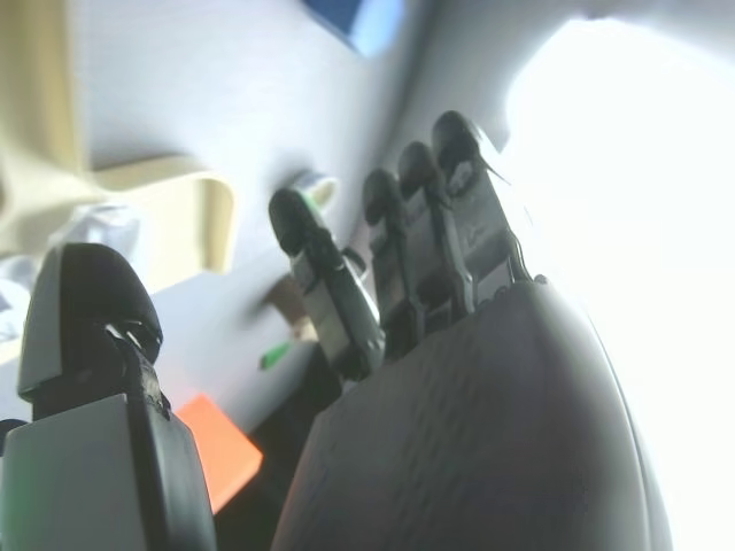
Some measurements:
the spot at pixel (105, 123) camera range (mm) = 142
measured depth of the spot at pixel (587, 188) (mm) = 260
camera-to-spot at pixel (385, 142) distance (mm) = 334
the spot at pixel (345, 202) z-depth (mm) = 354
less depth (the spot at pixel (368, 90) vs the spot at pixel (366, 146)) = spot at pixel (368, 90)
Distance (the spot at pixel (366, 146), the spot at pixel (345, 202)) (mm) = 60
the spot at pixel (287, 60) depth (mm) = 189
